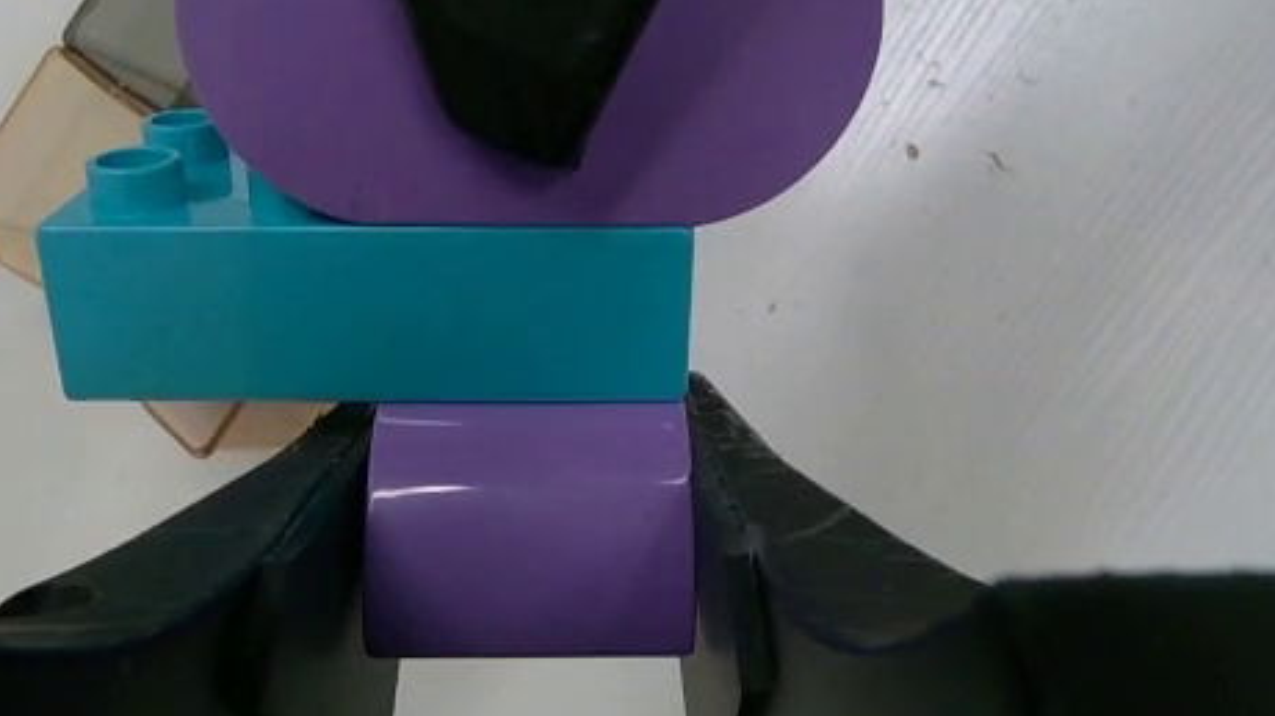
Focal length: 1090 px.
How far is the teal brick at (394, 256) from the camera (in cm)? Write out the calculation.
Actual size ≈ 6.5 cm
Edge pixels: (37, 253), (692, 259)
Apparent size = √((692 − 37)² + (259 − 253)²) = 655 px
Distance from the camera = focal length × actual size / apparent size = 1090 × 6.5 / 655 = 10.8 cm
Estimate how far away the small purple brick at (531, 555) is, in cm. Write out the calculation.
Actual size ≈ 2.5 cm
Edge pixels: (531, 407), (531, 656)
Apparent size = 656 − 407 = 249 px
Distance from the camera = focal length × actual size / apparent size = 1090 × 2.5 / 249 = 10.9 cm
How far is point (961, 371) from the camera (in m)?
0.35
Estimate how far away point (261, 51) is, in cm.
9.7
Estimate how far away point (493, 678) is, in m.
0.38
